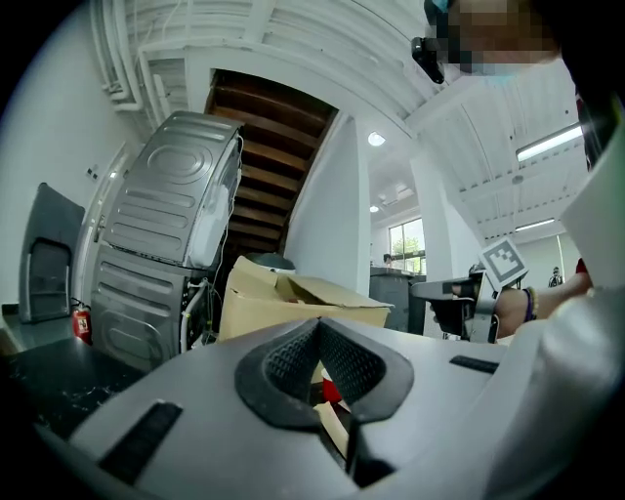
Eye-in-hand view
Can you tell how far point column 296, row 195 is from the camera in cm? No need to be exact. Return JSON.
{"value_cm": 175}
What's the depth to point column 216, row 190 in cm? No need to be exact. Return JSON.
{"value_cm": 65}
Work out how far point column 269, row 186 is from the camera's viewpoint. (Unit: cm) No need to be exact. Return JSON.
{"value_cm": 163}
